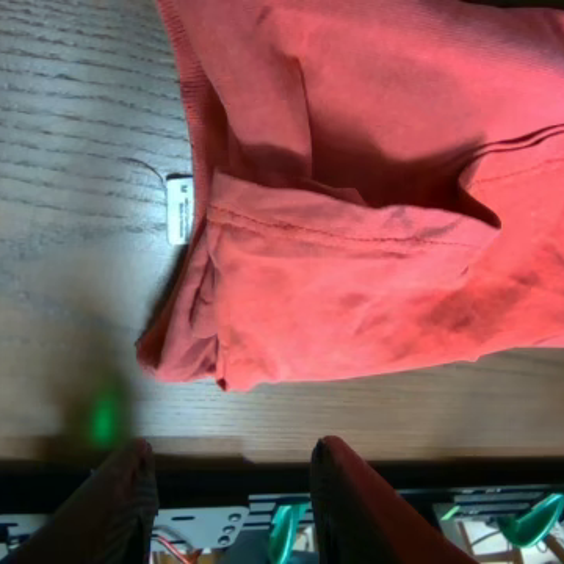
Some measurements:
| fingertips to the T-shirt at (461, 155) (inches; use signs: + is right and down and forward) | [3, -1, 5] |
| tool tip to the white tag at (179, 185) (inches) | 5 |
